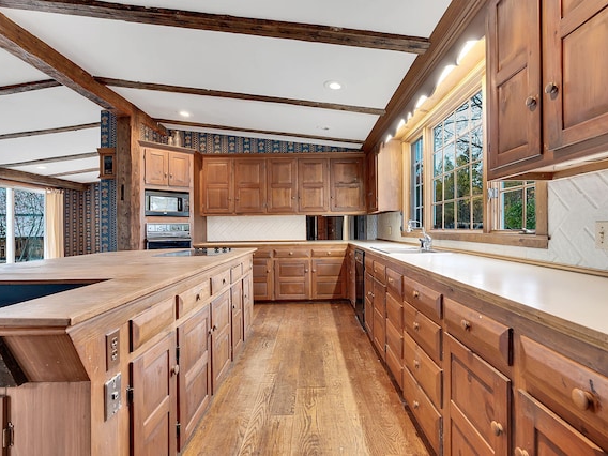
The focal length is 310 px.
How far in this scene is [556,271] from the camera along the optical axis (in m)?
1.37

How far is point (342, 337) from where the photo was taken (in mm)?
3127

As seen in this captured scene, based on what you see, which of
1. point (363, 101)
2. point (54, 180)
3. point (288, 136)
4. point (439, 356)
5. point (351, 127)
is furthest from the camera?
point (54, 180)

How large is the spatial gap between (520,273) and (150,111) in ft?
15.5

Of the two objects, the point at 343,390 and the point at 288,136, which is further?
the point at 288,136

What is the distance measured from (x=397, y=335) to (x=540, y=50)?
65.6 inches

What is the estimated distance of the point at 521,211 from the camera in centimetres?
184

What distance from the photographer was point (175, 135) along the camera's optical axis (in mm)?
4698

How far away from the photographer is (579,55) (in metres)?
0.93

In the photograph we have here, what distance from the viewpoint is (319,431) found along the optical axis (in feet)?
5.58

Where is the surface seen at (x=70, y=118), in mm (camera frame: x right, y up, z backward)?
(-3226, 1516, -4385)

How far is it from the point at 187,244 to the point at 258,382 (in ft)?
9.16

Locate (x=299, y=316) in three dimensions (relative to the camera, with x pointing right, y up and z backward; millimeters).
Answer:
(-56, -1118, -3920)

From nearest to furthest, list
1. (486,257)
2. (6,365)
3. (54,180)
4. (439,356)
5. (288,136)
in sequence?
1. (6,365)
2. (439,356)
3. (486,257)
4. (288,136)
5. (54,180)

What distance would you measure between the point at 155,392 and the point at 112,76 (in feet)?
11.5

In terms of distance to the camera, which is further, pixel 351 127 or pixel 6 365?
pixel 351 127

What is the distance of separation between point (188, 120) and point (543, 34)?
14.7ft

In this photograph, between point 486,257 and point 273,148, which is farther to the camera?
point 273,148

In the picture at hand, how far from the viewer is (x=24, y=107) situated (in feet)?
12.9

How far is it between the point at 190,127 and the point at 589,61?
16.4 ft

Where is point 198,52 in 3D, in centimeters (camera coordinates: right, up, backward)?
(-93, 155, -277)

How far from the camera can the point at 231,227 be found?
207 inches

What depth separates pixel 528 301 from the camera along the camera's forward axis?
85cm
